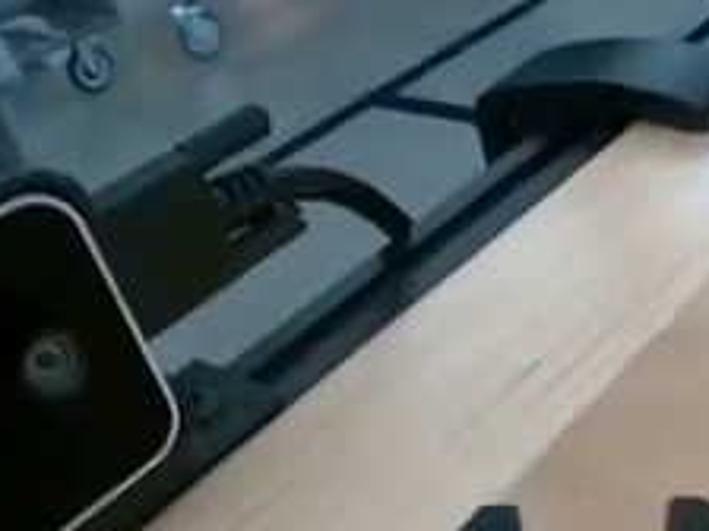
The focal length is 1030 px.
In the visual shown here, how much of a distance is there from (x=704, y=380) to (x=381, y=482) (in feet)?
0.143

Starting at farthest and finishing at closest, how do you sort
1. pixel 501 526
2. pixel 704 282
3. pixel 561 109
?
pixel 561 109, pixel 704 282, pixel 501 526

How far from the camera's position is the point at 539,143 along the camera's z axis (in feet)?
0.619

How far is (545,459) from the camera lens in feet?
0.403

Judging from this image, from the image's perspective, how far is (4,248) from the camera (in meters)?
0.129

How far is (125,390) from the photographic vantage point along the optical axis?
0.140 m

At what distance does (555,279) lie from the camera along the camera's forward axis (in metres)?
0.153

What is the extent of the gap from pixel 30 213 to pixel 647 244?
0.087m

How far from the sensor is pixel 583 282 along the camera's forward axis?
150 mm

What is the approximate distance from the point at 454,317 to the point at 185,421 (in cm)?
4.1

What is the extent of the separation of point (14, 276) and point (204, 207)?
4.0cm

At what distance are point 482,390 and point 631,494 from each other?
28mm

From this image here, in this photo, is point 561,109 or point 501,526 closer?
point 501,526

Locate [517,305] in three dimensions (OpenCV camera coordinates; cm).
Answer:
(2.4, 0.6, 15.0)

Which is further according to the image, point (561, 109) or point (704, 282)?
point (561, 109)

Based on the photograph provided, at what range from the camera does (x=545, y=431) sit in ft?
0.417

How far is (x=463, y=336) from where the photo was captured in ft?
0.481

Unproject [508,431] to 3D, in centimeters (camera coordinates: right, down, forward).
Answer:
(2.0, 2.1, 12.9)

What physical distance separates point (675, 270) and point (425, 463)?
0.049 m

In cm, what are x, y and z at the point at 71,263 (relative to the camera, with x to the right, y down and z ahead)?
(-3.6, 0.0, 13.6)

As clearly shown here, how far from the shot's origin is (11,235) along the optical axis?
129 mm

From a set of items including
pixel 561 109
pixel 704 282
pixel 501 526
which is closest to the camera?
pixel 501 526
